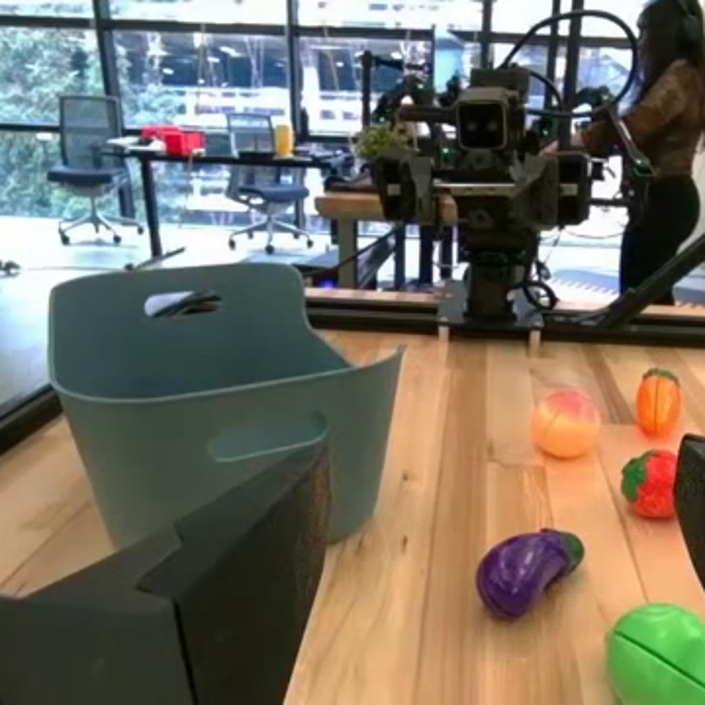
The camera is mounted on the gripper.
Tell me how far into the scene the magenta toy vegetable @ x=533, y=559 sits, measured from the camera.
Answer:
about 33.5cm
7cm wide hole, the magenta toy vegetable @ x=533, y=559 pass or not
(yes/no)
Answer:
yes
